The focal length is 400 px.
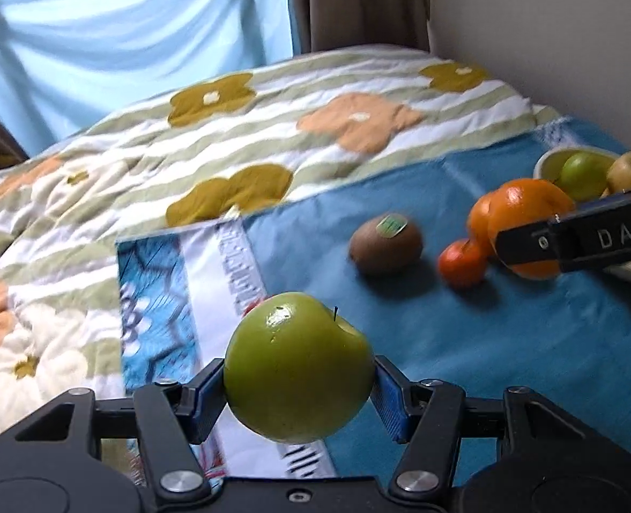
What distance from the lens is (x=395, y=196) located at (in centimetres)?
40.5

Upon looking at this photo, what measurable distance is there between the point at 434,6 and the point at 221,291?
151.5 cm

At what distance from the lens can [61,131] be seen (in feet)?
4.35

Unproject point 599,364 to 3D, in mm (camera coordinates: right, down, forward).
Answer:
(218, 79, 240)

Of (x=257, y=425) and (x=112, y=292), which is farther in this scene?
(x=112, y=292)

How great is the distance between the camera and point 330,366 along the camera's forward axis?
118 millimetres

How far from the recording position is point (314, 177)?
776 mm

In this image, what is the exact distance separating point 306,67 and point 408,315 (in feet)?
3.52

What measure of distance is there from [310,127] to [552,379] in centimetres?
79.0

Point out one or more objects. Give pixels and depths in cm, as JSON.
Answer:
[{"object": "blue cloth", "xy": [547, 360], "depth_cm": 25.3}, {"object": "green apple", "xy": [299, 367], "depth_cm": 11.6}]

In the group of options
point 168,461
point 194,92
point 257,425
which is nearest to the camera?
point 168,461

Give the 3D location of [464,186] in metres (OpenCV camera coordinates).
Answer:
(0.160, -0.076, 0.405)

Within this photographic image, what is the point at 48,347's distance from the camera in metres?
0.56

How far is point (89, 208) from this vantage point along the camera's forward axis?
0.81 meters

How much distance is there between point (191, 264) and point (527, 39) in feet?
4.01

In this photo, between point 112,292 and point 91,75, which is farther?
point 91,75

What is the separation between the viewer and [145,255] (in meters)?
0.37

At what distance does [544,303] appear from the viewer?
0.29m
